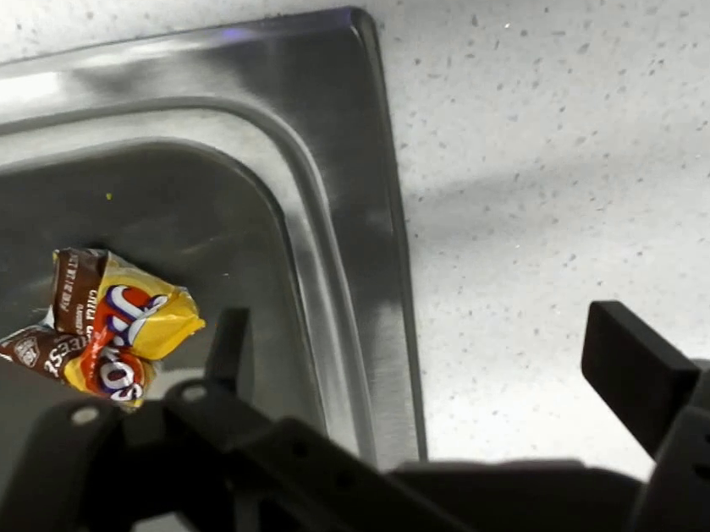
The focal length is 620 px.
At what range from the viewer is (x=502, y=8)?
0.228m

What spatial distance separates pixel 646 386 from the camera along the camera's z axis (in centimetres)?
13.7

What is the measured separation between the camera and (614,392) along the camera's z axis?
5.95 inches

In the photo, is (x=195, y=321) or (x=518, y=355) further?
(x=518, y=355)

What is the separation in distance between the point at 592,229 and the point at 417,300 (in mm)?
83

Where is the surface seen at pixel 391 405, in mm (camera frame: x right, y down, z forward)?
(18, 71, 319)

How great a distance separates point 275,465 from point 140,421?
37 millimetres

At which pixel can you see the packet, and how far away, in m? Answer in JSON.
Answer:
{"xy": [118, 331], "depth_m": 0.270}

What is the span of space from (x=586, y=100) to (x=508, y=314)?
10.3cm

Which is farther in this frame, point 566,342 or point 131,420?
point 566,342

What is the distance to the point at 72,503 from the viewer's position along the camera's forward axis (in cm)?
8.3

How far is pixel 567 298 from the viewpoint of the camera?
30.2cm

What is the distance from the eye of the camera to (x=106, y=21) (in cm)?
21.0

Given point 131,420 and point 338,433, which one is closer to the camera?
point 131,420

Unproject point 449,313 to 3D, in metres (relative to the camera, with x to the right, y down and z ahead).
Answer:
(0.044, 0.022, 0.297)

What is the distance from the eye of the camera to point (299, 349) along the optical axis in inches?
11.88

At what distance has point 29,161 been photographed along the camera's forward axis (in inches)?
9.23

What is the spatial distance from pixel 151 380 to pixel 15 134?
127 millimetres
